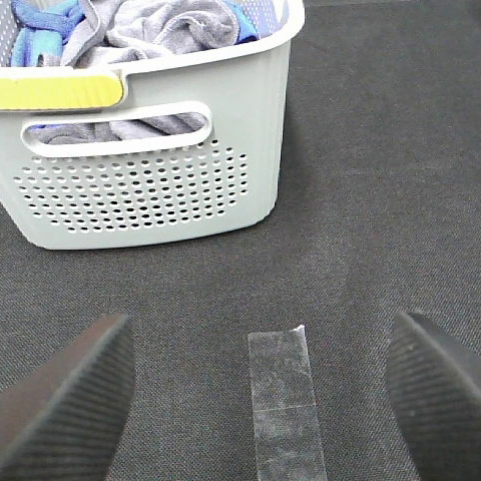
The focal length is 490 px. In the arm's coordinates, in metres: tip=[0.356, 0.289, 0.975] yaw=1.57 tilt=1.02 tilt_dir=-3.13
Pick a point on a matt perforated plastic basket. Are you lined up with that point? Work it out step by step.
Matt perforated plastic basket: at (142, 191)
Where the gripper would land if it went straight down: below the image
Error right in the image ≈ -0.087 m
Error up in the image ≈ 0.198 m
Image right, in the arm's axes = (cos(yaw), sin(yaw)) = (cos(1.57), sin(1.57)) = (0.001, 1.000)
Image up, in the arm's axes = (-sin(yaw), cos(yaw)) = (-1.000, 0.001)
Move = error right * image right + error up * image up = -0.087 * (0.001, 1.000) + 0.198 * (-1.000, 0.001) = (-0.198, -0.087) m
Target = tip + move = (0.356, 0.289) + (-0.198, -0.087) = (0.158, 0.202) m
Length of the move = sqrt((-0.198)^2 + (-0.087)^2) = 0.216 m
Lined up (within 0.02 m)? 0.216 >= 0.02, so no
